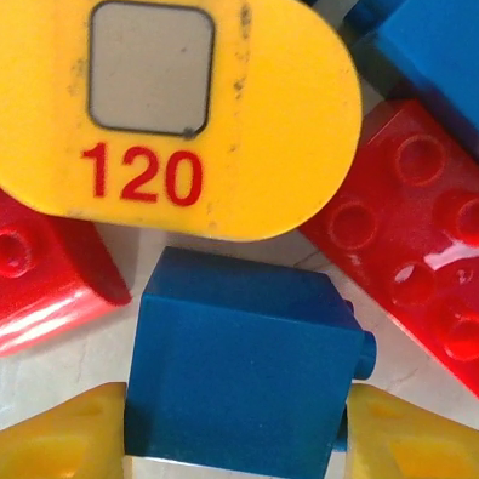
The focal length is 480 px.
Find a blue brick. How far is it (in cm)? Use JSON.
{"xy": [243, 361], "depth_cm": 8.2}
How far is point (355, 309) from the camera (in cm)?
11.4
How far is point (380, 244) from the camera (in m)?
0.088
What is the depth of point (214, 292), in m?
0.086
